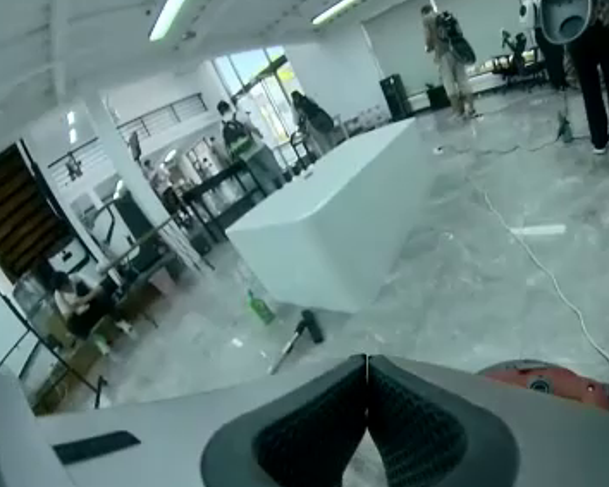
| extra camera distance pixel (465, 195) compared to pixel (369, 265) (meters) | 0.32 |
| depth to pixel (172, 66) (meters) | 3.41 |
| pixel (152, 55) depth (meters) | 3.17 |
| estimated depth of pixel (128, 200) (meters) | 3.53 |
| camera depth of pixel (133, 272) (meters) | 3.61 |
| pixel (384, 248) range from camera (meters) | 1.38 |
